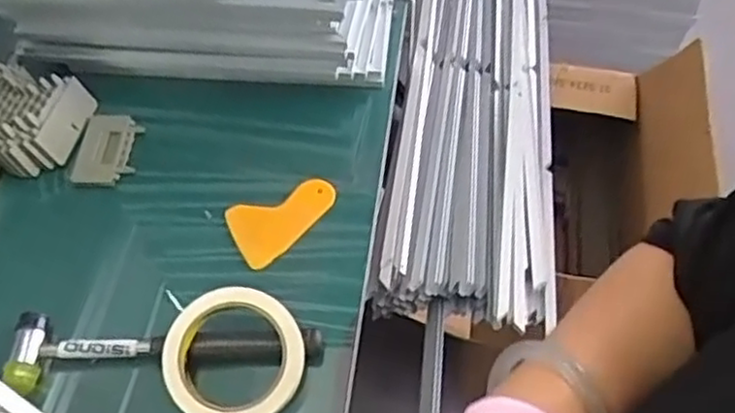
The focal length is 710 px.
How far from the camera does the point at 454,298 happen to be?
2.494ft

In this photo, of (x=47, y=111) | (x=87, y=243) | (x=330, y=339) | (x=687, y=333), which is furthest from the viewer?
(x=330, y=339)

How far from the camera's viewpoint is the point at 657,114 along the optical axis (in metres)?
1.162

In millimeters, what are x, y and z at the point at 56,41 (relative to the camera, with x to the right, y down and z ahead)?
(-311, -165, 707)

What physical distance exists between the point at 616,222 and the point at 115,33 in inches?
36.37

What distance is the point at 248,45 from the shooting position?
68.0 cm

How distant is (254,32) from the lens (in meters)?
0.665

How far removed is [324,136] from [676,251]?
432 millimetres

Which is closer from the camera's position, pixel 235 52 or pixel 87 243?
pixel 235 52

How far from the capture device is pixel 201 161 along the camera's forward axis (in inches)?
32.27

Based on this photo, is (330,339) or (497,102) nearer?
(497,102)

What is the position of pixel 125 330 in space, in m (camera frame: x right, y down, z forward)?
(-0.361, 0.184, 1.055)

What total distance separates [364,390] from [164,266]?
0.434m

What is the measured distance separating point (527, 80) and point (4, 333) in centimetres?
79.5

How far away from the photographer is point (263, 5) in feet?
2.059

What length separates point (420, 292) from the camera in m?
0.749

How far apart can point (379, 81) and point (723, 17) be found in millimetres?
1078

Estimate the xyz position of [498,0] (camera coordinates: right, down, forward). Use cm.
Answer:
(19.2, -30.1, 103.4)

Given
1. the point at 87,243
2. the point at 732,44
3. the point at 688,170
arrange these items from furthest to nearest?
the point at 732,44 → the point at 688,170 → the point at 87,243

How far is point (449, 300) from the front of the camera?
76.8 cm

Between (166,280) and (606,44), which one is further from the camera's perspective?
(606,44)

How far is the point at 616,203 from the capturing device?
1253mm

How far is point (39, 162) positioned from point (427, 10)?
0.529m
